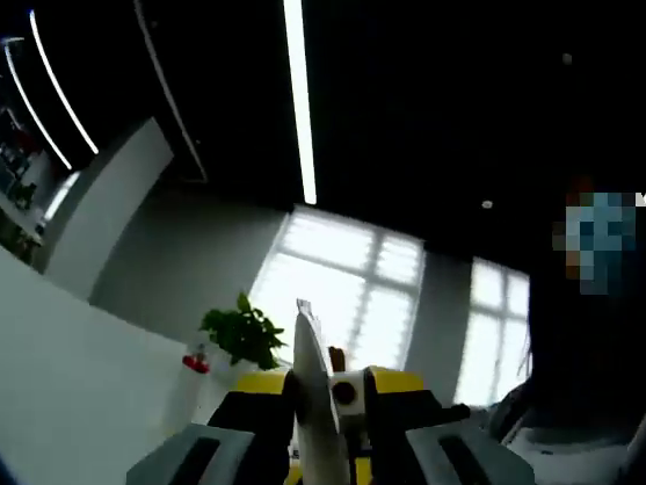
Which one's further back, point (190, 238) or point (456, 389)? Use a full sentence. Checking point (190, 238) against point (456, 389), the farther from the camera turns out to be point (190, 238).
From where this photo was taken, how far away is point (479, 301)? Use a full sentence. The depth of point (479, 301) is 246 cm.
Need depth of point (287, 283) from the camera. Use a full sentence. Looking through the camera, point (287, 283) is about 264 cm away.
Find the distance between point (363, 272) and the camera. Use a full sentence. Point (363, 272) is at a depth of 271 cm.
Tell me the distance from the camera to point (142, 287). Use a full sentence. The z-distance from the camera to point (142, 287) is 256 cm.
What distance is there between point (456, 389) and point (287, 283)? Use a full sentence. From point (456, 389) to point (287, 283) it is 221 cm.
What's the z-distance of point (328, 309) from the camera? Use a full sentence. The distance between the camera and point (328, 309) comes out to 250 cm.
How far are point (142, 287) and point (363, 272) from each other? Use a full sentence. Going straight from point (142, 287) to point (363, 272) covers 286 cm.
